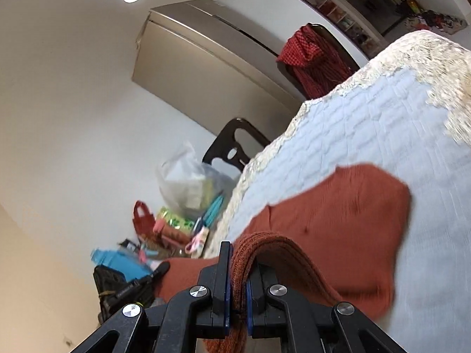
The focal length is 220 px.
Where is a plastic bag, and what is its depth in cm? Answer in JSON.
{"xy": [187, 182], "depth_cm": 106.3}
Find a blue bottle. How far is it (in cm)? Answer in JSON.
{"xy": [120, 264], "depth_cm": 73.5}
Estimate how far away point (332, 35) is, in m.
0.706
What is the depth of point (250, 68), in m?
1.034
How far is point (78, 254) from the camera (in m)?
0.841
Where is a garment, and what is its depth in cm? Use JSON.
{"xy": [348, 211], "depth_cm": 22.5}
